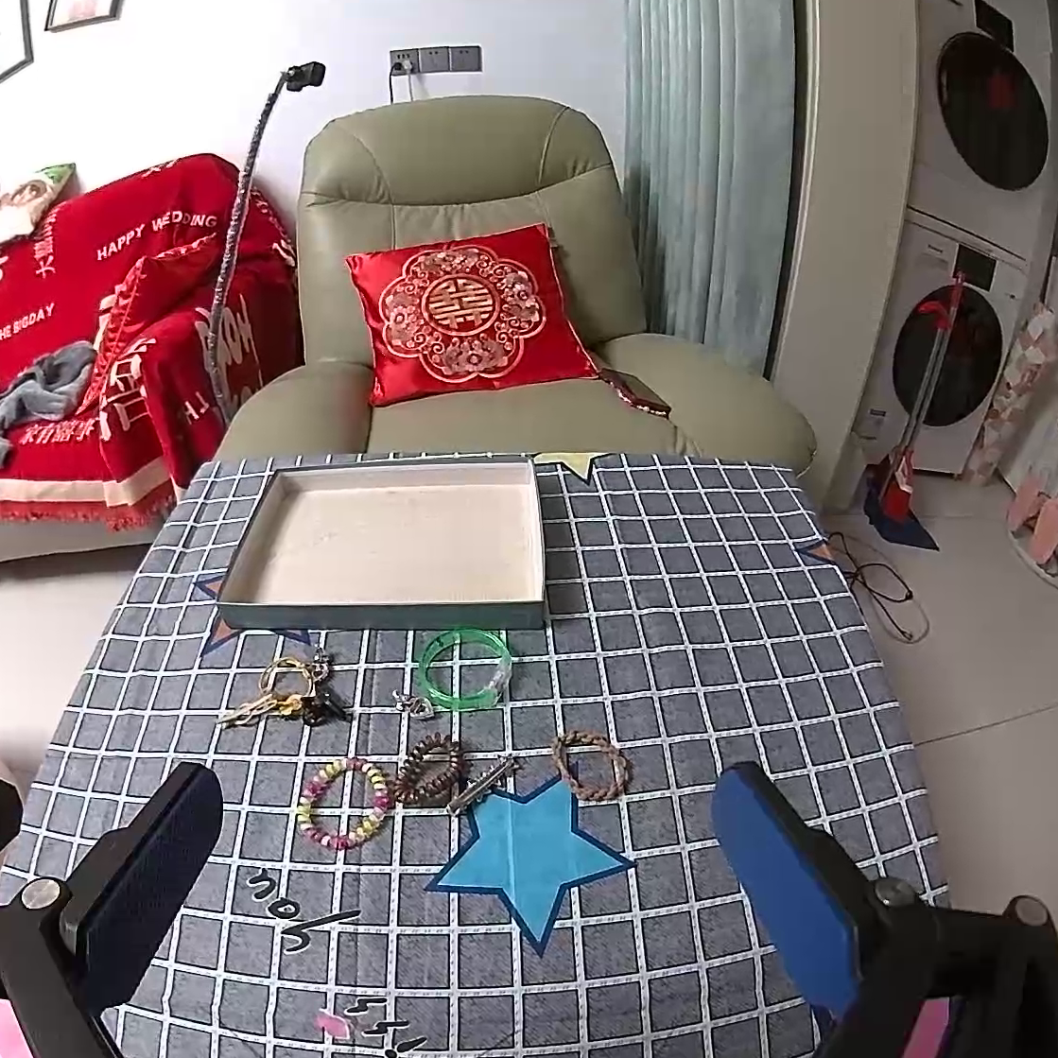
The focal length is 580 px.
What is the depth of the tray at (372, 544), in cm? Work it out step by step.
Physical size ≈ 30.4 cm
Edge pixels: (239, 544), (542, 542)
Apparent size = sqrt((542 - 239)^2 + (544 - 542)^2) = 303 px
Depth = focal length * physical size / apparent size = 580 * 30.4 / 303 = 58.2 cm
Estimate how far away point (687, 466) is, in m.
0.641
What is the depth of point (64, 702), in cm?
111.6
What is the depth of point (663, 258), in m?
1.188
